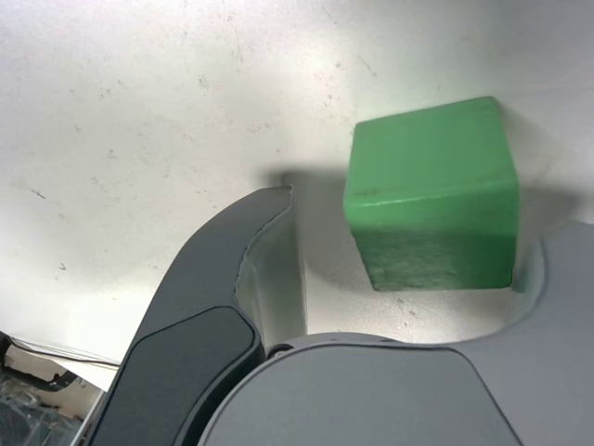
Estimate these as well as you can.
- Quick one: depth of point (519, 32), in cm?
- 9 centimetres
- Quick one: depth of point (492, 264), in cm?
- 9 centimetres
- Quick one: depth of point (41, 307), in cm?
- 31 centimetres
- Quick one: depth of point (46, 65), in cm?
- 13 centimetres
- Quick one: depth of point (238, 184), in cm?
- 15 centimetres
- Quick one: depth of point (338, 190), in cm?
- 14 centimetres
